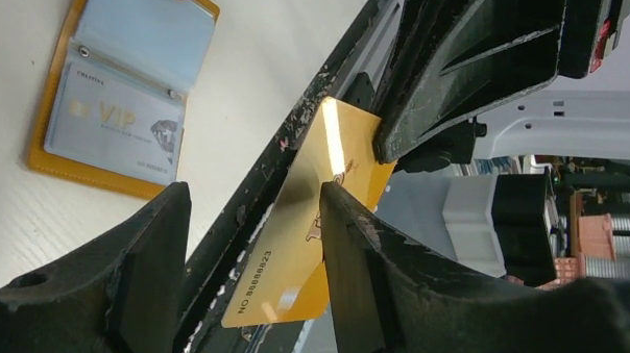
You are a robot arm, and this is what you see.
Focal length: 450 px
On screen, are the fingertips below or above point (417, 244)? Above.
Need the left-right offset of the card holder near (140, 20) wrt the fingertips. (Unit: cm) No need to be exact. left: 8
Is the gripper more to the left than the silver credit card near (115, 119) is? No.
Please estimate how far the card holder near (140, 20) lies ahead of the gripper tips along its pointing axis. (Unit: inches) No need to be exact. 6
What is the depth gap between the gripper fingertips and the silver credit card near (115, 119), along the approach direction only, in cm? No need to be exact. 11
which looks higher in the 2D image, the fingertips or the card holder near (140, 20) The card holder near (140, 20).
